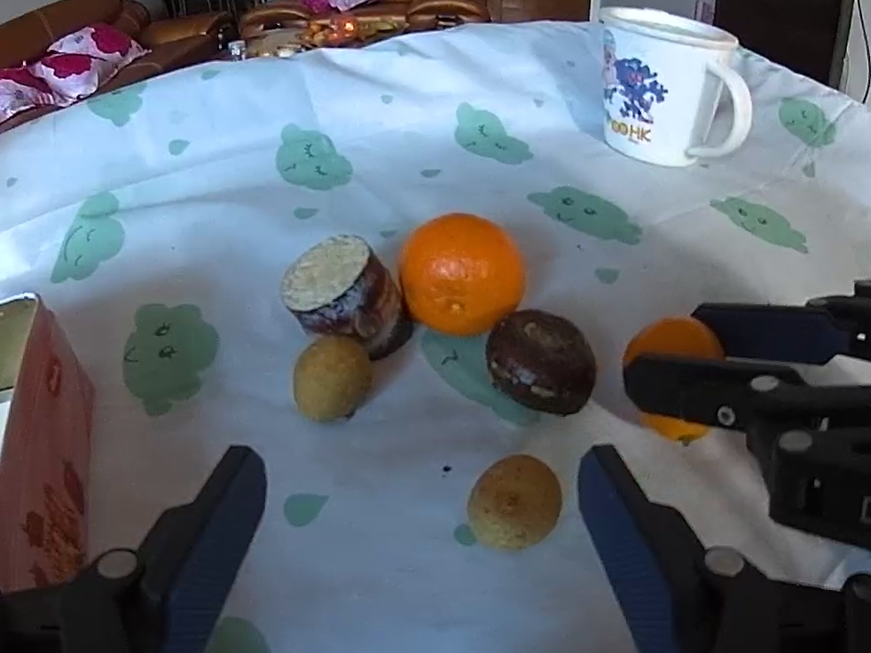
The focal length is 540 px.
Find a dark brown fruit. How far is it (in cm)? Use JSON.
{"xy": [541, 362], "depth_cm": 16.6}
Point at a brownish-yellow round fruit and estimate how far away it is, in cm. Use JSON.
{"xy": [516, 502], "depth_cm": 13.4}
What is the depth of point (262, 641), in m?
0.12
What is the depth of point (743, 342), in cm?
15.9
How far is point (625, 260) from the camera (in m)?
0.25
